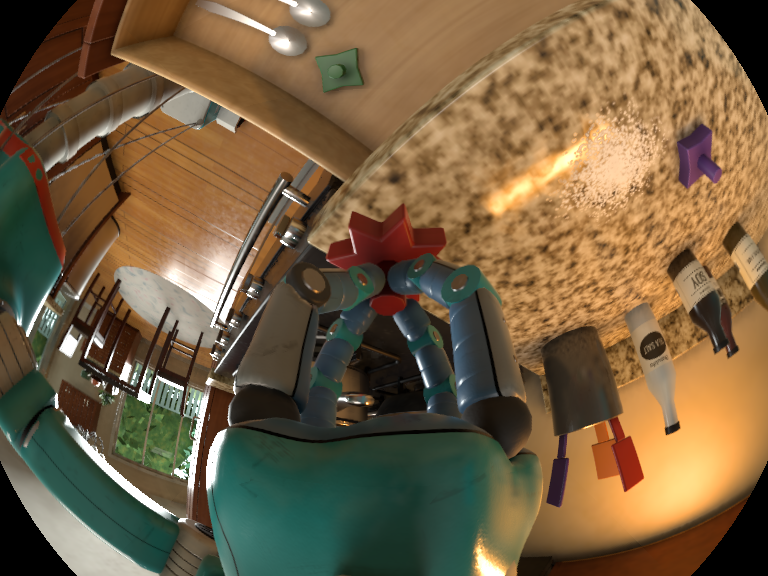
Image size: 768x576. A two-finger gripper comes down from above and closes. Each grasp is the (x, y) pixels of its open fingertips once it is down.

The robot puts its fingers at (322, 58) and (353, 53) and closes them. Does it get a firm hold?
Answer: No

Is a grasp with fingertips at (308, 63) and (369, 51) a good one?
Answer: Yes

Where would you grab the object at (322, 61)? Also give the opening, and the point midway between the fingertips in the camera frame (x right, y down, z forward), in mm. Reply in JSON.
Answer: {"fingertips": [[314, 69], [364, 62]], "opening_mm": 61, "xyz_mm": [-53, -263, 215]}

